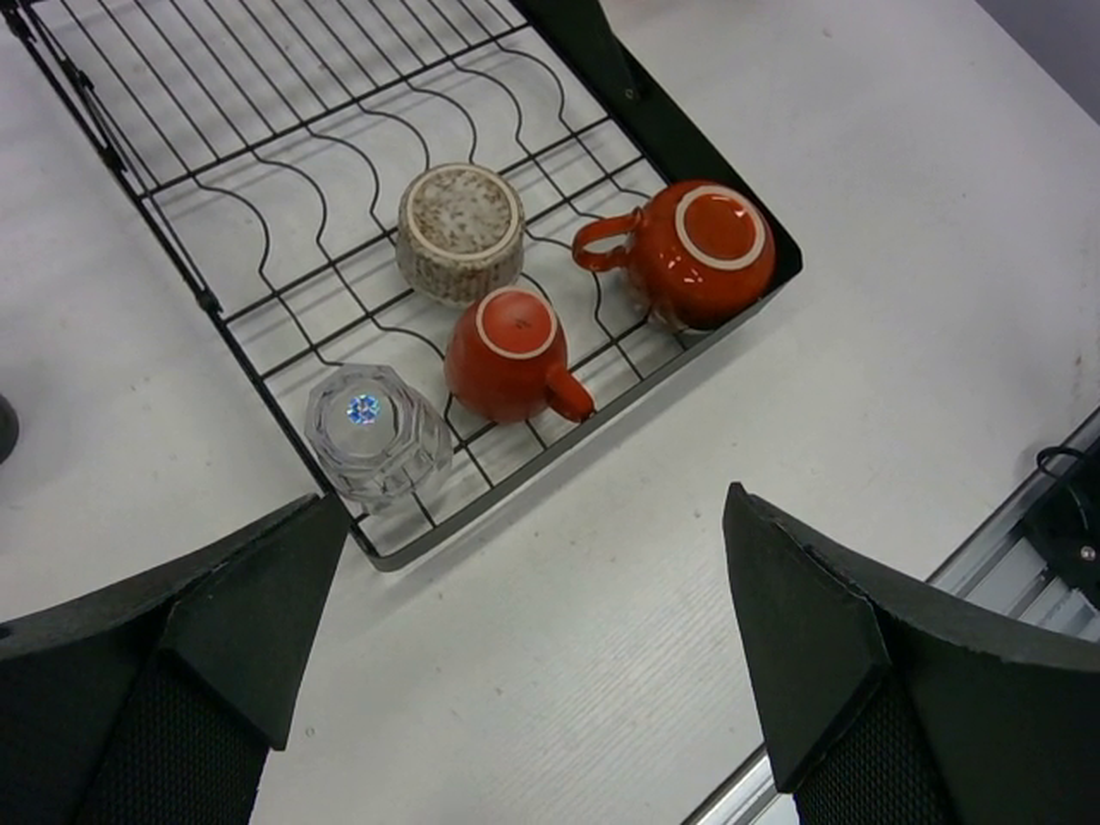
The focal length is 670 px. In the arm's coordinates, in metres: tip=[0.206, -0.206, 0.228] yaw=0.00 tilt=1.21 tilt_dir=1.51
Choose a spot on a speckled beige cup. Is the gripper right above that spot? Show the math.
Speckled beige cup: at (459, 215)
Where the gripper would land: (470, 612)
Offset right in the picture: about -0.018 m
Offset up in the picture: about 0.193 m
Picture right, in the arm's axes = (cos(yaw), sin(yaw)) = (cos(0.00), sin(0.00)) = (1.000, 0.000)
Picture up, in the arm's axes = (-sin(yaw), cos(yaw)) = (0.000, 1.000)
Move = offset right * picture right + offset up * picture up = -0.018 * (1.000, 0.000) + 0.193 * (0.000, 1.000) = (-0.018, 0.193) m
New position = tip + move = (0.206, -0.206) + (-0.018, 0.193) = (0.188, -0.013) m
Length of the move = sqrt((-0.018)^2 + 0.193^2) = 0.194 m
Lined up (within 0.02 m)? 0.194 >= 0.02, so no
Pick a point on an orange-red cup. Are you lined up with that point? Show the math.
Orange-red cup: at (506, 368)
Where the gripper would land: (470, 612)
Offset right in the picture: about 0.008 m
Offset up in the picture: about 0.103 m
Picture right, in the arm's axes = (cos(yaw), sin(yaw)) = (cos(0.00), sin(0.00)) = (1.000, 0.000)
Picture up, in the arm's axes = (-sin(yaw), cos(yaw)) = (0.000, 1.000)
Move = offset right * picture right + offset up * picture up = 0.008 * (1.000, 0.000) + 0.103 * (0.000, 1.000) = (0.008, 0.103) m
New position = tip + move = (0.206, -0.206) + (0.008, 0.103) = (0.214, -0.103) m
Length of the move = sqrt(0.008^2 + 0.103^2) = 0.103 m
Lined up (within 0.02 m)? 0.103 >= 0.02, so no
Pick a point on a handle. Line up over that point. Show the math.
Handle: at (568, 396)
Where the gripper would land: (470, 612)
Offset right in the picture: about 0.040 m
Offset up in the picture: about 0.098 m
Picture right, in the arm's axes = (cos(yaw), sin(yaw)) = (cos(0.00), sin(0.00)) = (1.000, 0.000)
Picture up, in the arm's axes = (-sin(yaw), cos(yaw)) = (0.000, 1.000)
Move = offset right * picture right + offset up * picture up = 0.040 * (1.000, 0.000) + 0.098 * (0.000, 1.000) = (0.040, 0.098) m
New position = tip + move = (0.206, -0.206) + (0.040, 0.098) = (0.246, -0.108) m
Length of the move = sqrt(0.040^2 + 0.098^2) = 0.106 m
Lined up before moving (within 0.02 m)? 0.106 >= 0.02, so no
